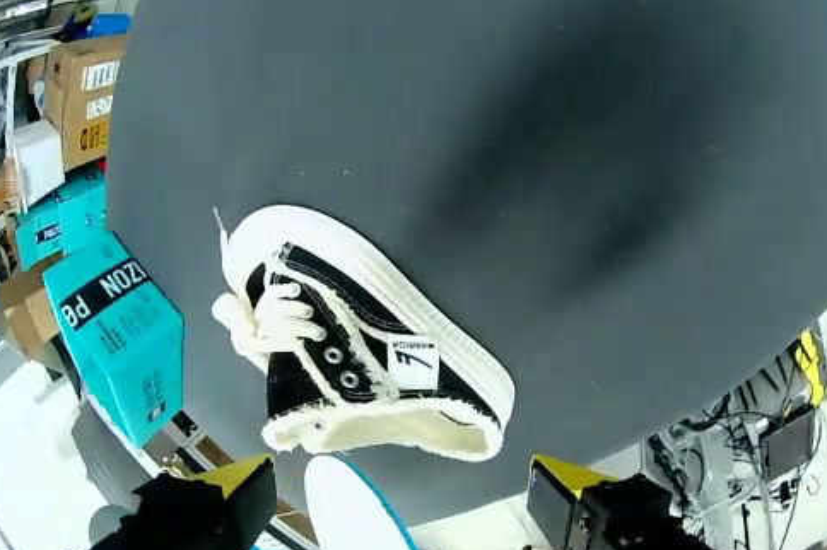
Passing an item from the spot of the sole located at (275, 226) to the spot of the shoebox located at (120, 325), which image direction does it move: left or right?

left

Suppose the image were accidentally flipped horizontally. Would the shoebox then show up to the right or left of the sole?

right

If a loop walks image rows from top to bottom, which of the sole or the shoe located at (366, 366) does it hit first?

the sole

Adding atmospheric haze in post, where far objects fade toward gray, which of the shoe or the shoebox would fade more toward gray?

the shoebox

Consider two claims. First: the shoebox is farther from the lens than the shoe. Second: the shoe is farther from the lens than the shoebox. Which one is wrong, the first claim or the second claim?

the second claim

